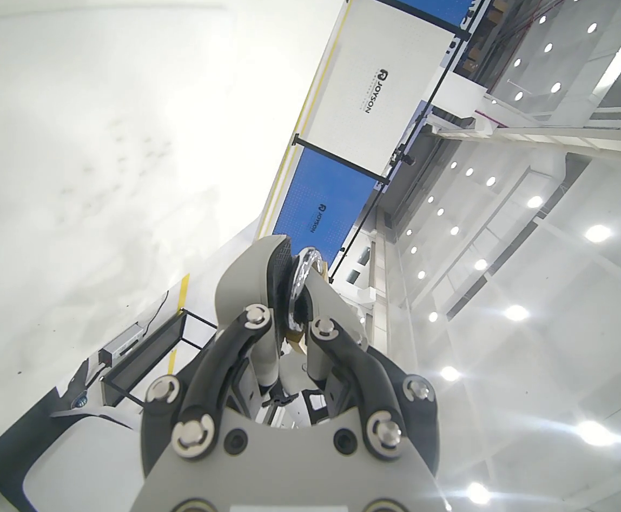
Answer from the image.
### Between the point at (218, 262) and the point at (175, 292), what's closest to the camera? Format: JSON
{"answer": "point at (175, 292)"}

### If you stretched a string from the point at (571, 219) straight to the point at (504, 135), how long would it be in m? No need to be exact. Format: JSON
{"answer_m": 3.4}

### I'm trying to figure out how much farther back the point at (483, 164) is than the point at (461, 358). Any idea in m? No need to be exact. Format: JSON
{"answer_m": 1.8}

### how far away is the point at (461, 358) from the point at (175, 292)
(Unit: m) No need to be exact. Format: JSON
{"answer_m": 8.7}

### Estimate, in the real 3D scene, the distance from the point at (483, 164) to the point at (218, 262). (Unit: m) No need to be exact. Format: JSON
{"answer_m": 10.8}

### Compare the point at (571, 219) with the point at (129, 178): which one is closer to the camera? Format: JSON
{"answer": "point at (129, 178)"}

